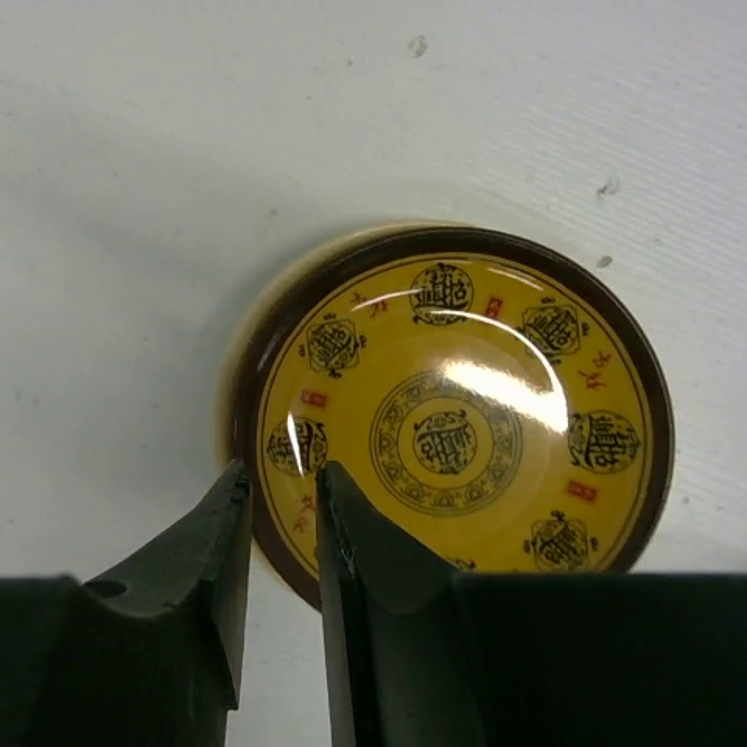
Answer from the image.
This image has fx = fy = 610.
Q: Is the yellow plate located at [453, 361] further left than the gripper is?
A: no
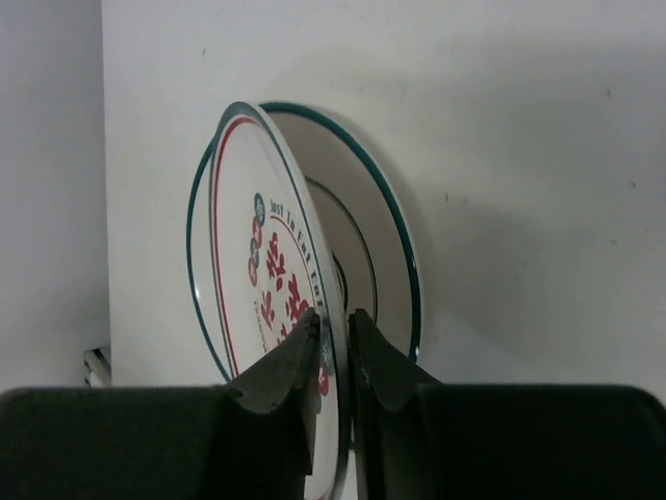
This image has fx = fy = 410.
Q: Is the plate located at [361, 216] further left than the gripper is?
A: no
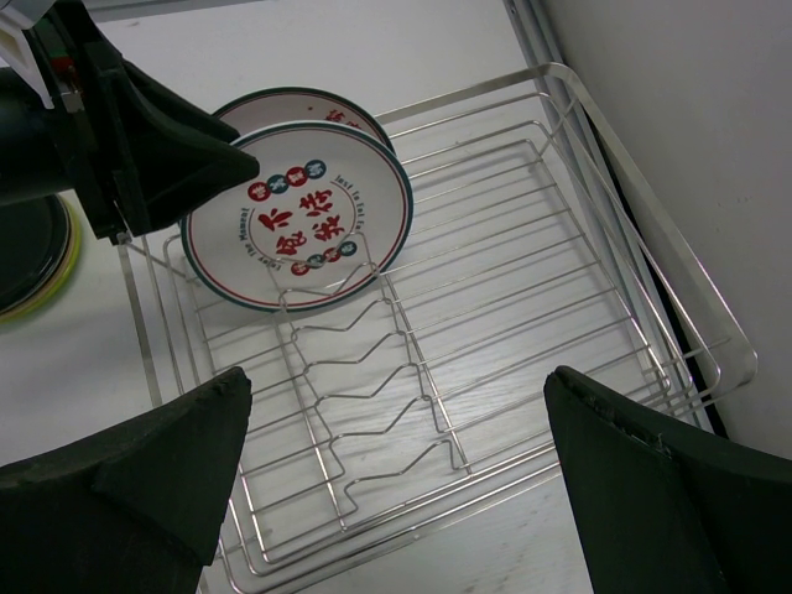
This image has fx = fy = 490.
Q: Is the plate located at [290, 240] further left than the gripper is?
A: yes
